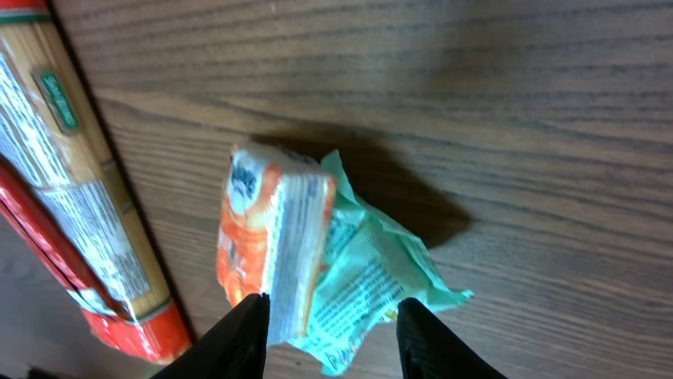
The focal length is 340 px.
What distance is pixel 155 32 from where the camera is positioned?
157 mm

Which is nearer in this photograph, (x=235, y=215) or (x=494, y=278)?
(x=235, y=215)

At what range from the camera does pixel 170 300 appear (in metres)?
0.240

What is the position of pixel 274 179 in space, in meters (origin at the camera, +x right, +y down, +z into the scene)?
(-0.020, -0.003, 0.117)

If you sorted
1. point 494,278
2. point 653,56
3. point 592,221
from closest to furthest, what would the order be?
point 653,56, point 592,221, point 494,278

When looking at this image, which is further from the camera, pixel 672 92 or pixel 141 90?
pixel 141 90

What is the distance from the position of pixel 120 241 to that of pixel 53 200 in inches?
1.60

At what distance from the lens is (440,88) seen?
13.0 centimetres

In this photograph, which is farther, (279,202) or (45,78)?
(45,78)

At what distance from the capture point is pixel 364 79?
137 mm

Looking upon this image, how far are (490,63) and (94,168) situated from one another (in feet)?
0.664

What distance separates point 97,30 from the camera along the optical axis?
16.7cm

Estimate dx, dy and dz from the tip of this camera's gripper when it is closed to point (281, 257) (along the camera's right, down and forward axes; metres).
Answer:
(-0.019, -0.009, 0.030)

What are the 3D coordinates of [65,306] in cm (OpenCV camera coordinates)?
(-25.1, 11.2, 31.7)

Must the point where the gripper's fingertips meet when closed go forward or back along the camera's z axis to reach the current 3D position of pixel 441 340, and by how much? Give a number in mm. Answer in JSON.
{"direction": "back", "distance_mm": 28}

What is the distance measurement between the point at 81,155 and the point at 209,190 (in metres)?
0.069

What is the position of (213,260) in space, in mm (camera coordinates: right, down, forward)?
(-77, 47, 219)

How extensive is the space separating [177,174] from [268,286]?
0.103m

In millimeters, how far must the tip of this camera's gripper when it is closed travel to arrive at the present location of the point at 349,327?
68

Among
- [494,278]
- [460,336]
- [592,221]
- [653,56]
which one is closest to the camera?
[653,56]

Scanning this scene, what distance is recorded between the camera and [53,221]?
191 mm

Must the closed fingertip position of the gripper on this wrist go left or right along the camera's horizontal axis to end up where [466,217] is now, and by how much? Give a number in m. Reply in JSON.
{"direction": "right", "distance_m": 0.059}

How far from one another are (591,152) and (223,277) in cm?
15.8

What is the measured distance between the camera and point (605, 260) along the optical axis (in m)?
0.140

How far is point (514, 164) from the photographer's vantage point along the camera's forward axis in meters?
0.134

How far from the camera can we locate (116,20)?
16.1 centimetres

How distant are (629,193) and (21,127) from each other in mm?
270
